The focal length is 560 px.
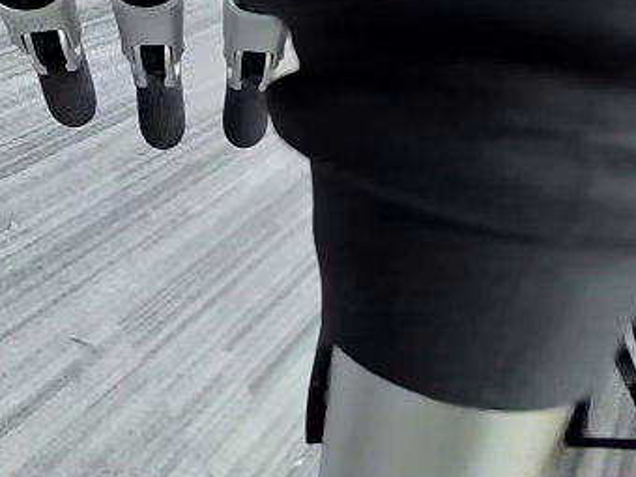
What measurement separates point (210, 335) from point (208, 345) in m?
0.01

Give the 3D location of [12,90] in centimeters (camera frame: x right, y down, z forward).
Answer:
(-35.6, -17.1, 62.2)

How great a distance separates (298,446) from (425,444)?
81.2cm

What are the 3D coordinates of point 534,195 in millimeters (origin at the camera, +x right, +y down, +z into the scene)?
(19, -4, 52)

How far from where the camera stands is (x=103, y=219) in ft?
2.22

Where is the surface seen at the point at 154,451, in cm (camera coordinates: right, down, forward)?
(-19.7, 25.4, 67.0)

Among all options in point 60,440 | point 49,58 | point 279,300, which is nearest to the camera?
point 49,58

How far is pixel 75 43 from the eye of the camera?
0.14 metres

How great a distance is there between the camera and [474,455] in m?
0.07

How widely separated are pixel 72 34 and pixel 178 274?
621mm

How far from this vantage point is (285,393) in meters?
0.83

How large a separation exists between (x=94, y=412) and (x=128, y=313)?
118 millimetres

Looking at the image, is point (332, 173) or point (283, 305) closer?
point (332, 173)

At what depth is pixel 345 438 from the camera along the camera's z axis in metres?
0.08

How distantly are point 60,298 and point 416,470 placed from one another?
2.065ft

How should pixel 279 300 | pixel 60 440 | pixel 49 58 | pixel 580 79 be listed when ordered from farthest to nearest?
pixel 279 300, pixel 60 440, pixel 49 58, pixel 580 79

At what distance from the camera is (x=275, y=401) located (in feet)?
2.68

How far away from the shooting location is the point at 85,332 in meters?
0.64

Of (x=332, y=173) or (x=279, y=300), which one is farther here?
(x=279, y=300)

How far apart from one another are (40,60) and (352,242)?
0.12 m

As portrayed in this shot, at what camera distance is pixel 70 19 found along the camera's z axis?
0.13m

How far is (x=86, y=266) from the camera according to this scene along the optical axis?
2.134 feet

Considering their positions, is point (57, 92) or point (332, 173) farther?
point (57, 92)
